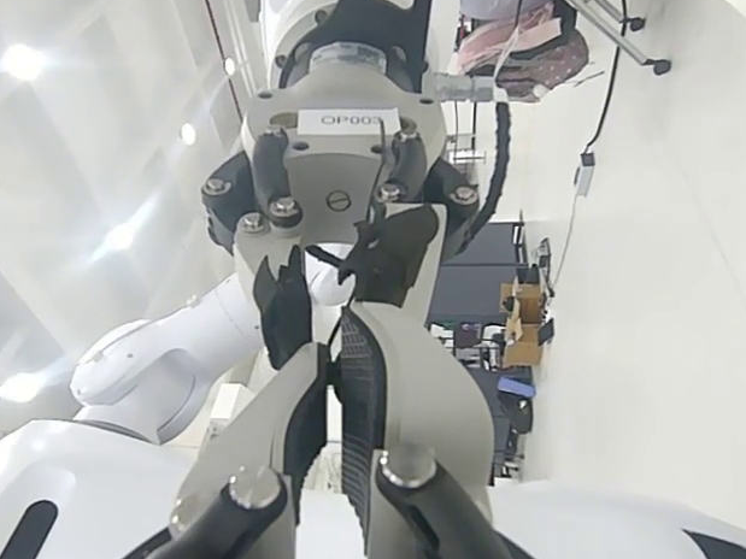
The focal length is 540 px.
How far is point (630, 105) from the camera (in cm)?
264.1
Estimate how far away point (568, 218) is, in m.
3.76
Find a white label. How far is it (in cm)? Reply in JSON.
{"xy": [316, 118], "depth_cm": 19.0}
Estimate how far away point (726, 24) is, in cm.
178.6
